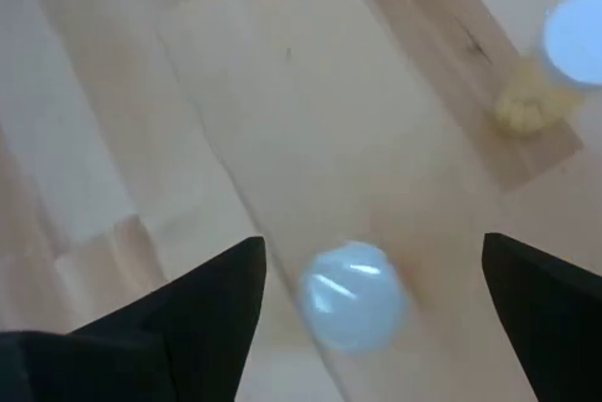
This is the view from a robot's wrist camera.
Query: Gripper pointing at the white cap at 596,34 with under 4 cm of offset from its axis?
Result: No
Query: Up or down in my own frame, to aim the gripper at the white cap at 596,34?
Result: Up
